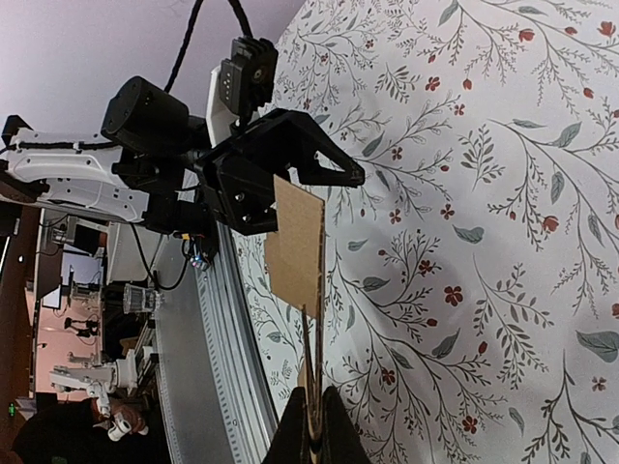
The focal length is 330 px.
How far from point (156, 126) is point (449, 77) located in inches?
10.52

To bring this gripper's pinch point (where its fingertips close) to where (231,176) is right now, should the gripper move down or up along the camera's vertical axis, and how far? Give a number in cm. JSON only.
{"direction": "up", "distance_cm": 9.0}

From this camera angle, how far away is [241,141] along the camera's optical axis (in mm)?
245

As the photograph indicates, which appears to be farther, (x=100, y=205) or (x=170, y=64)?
(x=170, y=64)

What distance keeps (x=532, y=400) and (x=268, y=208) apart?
0.25 meters

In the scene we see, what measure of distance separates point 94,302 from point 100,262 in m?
0.66

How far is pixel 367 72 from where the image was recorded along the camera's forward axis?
360mm

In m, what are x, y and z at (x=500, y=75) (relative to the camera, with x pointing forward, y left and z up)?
(0.228, -0.161, 0.131)

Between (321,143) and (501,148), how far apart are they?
14.4 cm

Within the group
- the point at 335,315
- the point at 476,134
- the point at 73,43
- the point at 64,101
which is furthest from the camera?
the point at 64,101

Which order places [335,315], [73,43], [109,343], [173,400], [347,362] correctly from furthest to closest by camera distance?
[109,343] → [173,400] → [73,43] → [335,315] → [347,362]

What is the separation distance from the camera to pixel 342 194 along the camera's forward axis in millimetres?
360

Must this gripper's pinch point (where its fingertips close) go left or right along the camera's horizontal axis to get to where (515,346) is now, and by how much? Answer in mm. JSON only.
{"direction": "right", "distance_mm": 143}

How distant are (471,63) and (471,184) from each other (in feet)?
0.38

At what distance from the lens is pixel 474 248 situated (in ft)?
0.77

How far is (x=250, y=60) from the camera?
0.19m

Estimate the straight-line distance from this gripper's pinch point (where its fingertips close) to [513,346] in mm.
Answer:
176

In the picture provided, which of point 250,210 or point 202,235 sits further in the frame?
point 202,235

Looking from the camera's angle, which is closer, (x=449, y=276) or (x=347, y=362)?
(x=449, y=276)

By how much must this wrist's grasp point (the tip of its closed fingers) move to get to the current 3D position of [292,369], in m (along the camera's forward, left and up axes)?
(0.282, 0.023, -0.116)

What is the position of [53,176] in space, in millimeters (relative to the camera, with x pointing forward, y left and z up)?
(330, 329, 69)

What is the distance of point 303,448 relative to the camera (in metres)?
0.06

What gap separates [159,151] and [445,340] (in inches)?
11.51

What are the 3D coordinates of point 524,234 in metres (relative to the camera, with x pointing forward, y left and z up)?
(0.203, -0.153, -0.003)

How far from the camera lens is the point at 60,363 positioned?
2653 millimetres

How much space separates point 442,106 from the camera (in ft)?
0.90

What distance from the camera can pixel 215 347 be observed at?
1.790 feet
